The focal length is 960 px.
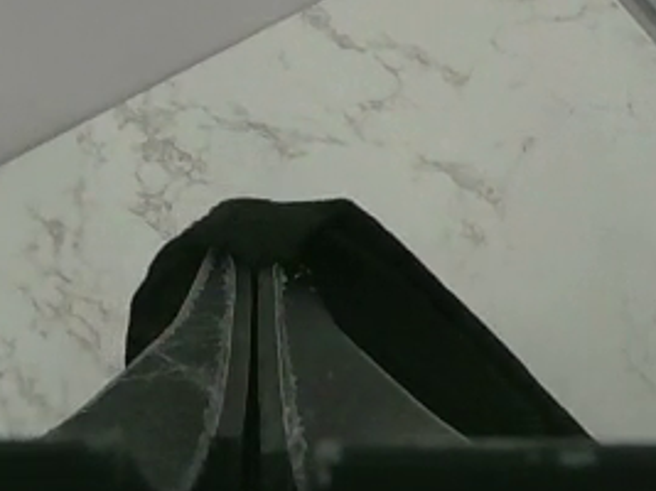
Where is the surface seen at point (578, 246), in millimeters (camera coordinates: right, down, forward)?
(157, -1, 620)

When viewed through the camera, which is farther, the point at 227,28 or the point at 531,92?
the point at 227,28

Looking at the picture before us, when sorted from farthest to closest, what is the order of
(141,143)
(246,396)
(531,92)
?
1. (141,143)
2. (531,92)
3. (246,396)

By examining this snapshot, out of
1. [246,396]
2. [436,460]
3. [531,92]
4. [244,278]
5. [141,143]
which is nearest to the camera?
[436,460]

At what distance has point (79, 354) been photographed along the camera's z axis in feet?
2.208

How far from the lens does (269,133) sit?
0.713 m

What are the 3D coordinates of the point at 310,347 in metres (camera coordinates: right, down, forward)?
(-0.002, 0.010, 0.103)

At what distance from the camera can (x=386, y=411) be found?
87 millimetres

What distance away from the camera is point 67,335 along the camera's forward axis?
682 mm

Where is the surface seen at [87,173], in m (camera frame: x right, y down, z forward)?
(-0.188, -0.057, 0.738)

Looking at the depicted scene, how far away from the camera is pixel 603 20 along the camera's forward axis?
0.685 meters

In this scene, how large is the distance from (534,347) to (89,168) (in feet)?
1.185

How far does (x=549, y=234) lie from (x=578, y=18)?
17.2 centimetres

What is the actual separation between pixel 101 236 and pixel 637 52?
40.6 centimetres

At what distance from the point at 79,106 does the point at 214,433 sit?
70.4cm

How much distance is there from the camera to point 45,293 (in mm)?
702

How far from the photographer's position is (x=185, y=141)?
28.65 inches

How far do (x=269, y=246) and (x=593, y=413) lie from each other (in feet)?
1.548

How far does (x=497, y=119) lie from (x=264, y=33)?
20.5cm

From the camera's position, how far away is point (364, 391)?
0.092 m

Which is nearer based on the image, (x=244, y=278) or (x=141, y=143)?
(x=244, y=278)

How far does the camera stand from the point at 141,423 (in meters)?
0.083

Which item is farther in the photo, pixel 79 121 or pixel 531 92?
pixel 79 121
